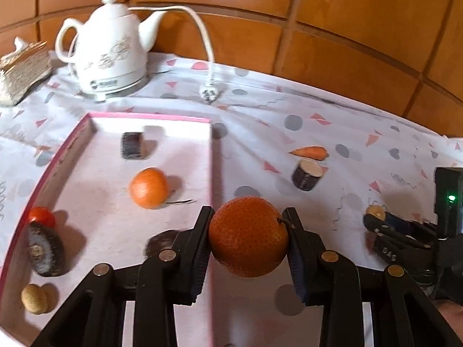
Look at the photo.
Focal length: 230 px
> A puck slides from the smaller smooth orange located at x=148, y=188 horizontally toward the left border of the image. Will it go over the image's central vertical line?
no
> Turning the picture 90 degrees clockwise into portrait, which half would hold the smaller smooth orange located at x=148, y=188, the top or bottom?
top
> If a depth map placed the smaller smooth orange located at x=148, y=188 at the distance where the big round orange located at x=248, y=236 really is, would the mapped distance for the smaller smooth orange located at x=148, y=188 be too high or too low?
too low
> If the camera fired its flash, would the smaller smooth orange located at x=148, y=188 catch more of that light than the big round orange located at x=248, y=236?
no
